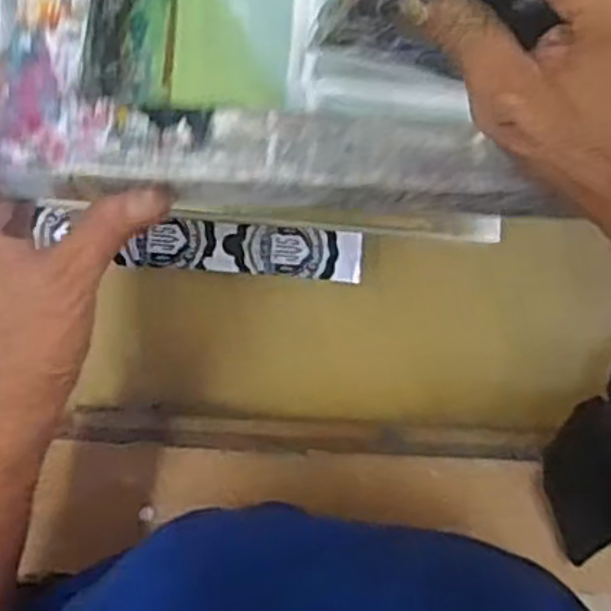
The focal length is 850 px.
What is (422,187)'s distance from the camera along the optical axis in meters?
0.352

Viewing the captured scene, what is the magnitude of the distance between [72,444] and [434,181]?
28.4cm

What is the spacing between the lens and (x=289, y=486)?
1.761 feet

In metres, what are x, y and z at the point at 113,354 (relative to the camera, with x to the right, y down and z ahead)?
(-0.125, 0.030, 0.553)

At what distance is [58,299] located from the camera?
335 mm

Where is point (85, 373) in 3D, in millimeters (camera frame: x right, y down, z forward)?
(-141, 42, 548)

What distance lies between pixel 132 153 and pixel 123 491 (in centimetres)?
25.9

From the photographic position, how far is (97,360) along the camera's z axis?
0.549 m

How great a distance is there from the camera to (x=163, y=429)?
53.1 cm

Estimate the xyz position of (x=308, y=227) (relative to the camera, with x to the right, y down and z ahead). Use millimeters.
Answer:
(0, -50, 530)

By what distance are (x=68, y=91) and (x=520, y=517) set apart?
0.389 metres

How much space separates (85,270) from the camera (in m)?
0.337

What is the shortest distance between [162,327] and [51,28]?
0.862 ft

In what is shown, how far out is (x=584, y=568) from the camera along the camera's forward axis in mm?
566

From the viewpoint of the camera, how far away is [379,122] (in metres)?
0.352

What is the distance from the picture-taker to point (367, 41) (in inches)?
13.18
